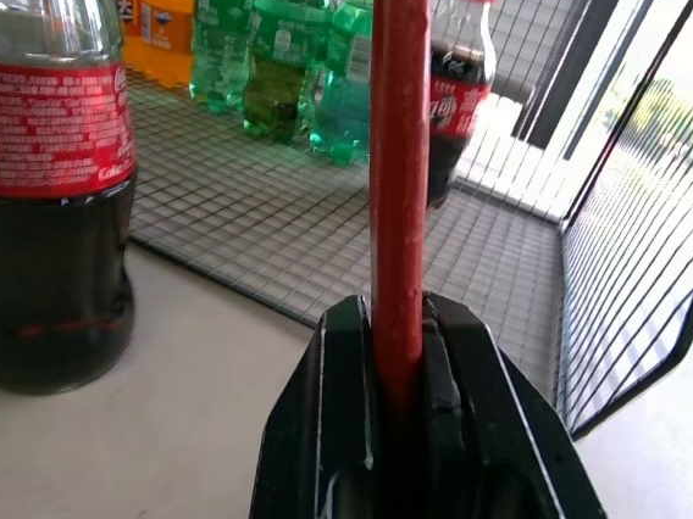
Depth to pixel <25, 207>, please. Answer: From where the picture was taken, pixel <25, 207> is about 13.4 centimeters away.
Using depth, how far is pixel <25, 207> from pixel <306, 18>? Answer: Pixel <25, 207> and pixel <306, 18> are 26.7 centimeters apart.
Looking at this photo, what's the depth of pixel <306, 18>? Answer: The distance from the camera to pixel <306, 18> is 34.1 centimeters.
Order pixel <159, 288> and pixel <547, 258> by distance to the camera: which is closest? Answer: Of pixel <159, 288> and pixel <547, 258>, the lower depth value goes to pixel <159, 288>.
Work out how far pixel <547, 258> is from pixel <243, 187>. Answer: Straight-line distance, pixel <547, 258> to pixel <243, 187>: 21.8 centimeters.
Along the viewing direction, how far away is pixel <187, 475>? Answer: The depth of pixel <187, 475> is 14.9 centimeters.
